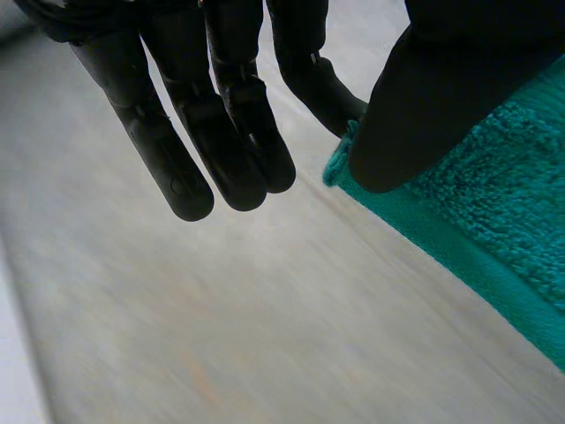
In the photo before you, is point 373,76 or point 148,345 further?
point 373,76

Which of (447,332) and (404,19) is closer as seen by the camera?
(447,332)

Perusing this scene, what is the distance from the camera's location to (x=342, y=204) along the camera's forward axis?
0.626 metres

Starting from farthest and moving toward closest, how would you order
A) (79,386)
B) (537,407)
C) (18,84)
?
(18,84)
(79,386)
(537,407)

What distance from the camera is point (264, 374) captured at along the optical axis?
510mm

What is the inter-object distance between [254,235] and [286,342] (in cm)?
19.4

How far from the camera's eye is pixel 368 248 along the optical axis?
57.9 centimetres

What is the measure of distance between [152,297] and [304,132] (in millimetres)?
432

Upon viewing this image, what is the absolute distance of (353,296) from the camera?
54.5 centimetres

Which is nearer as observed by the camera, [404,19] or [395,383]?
[395,383]

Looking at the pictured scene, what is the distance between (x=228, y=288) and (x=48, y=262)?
0.376 metres

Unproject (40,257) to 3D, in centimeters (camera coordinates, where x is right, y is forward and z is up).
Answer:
(-48.3, 68.2, -8.4)

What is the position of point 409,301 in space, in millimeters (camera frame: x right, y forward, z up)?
(192, 527, -132)

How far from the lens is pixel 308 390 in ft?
1.610

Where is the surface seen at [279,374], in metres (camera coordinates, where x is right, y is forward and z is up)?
(-0.006, 0.508, -0.234)

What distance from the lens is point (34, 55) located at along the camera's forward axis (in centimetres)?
105.0

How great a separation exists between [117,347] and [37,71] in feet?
2.927

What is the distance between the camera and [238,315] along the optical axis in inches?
22.03

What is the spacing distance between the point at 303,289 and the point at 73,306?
0.414m

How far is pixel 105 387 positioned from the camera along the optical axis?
0.540 meters

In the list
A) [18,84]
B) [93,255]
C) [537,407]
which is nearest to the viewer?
[537,407]

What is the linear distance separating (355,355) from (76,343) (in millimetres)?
463

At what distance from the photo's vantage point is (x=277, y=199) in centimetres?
65.4
